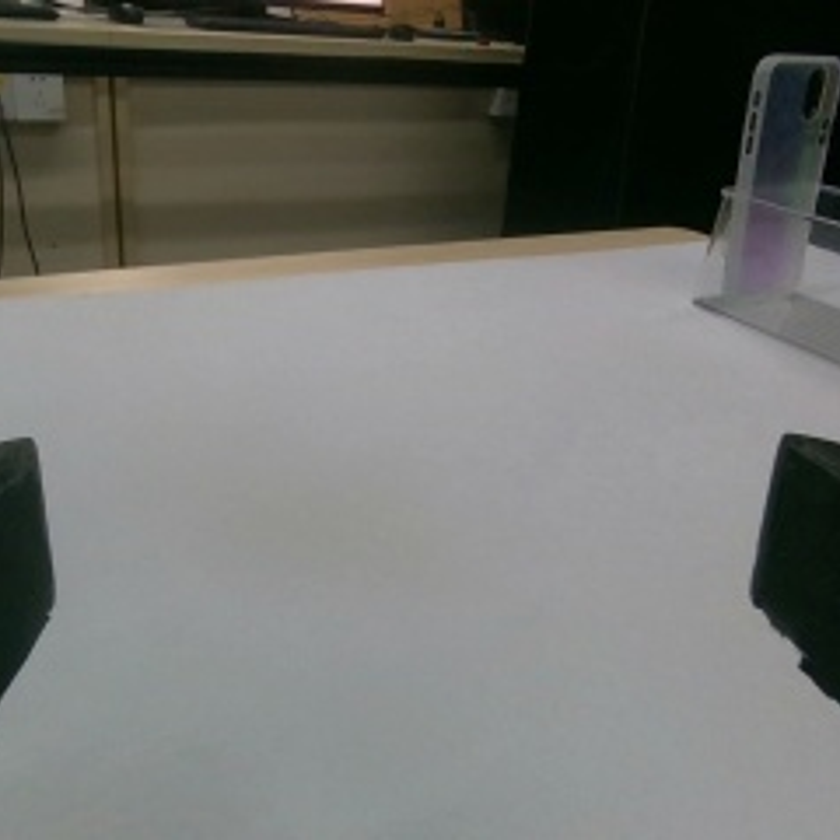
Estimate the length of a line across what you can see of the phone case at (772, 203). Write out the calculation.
Actual size ≈ 13.6 cm
Edge pixels: (755, 290), (802, 57)
Size in the image = √((802 - 755)² + (290 - 57)²) = 238 px
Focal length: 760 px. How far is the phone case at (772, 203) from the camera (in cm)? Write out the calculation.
Depth = focal length × actual size / size in the image = 760 × 13.6 / 238 = 43.4 cm
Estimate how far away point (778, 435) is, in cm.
34.6
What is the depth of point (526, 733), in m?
0.198
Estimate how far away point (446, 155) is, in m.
1.815
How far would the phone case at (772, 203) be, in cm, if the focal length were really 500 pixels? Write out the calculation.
Depth = focal length × actual size / size in the image = 500 × 13.6 / 238 = 28.6 cm
